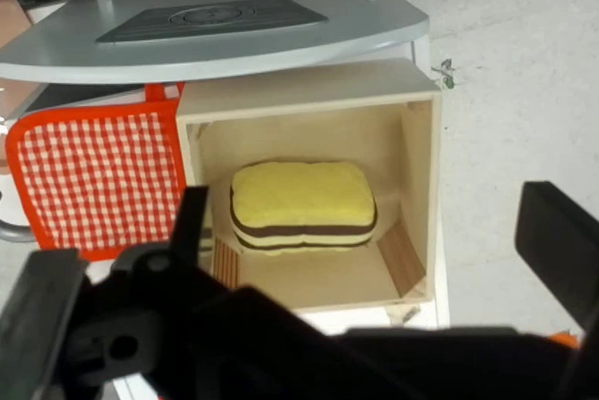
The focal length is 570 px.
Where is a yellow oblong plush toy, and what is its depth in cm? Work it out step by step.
Position in the image: (301, 202)
Opposite edges: (231, 207), (375, 207)
Apparent span = 375 - 231 = 144 px
True span ≈ 8.3 cm
Distance from the camera = focal length * true span / apparent span = 570 * 8.3 / 144 = 32.9 cm
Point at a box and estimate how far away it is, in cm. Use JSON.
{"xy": [353, 102], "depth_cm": 27.4}
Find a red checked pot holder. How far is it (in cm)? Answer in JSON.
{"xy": [96, 166], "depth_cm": 35.0}
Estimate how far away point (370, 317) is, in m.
0.408
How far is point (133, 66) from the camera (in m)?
0.277
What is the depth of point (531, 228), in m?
0.155
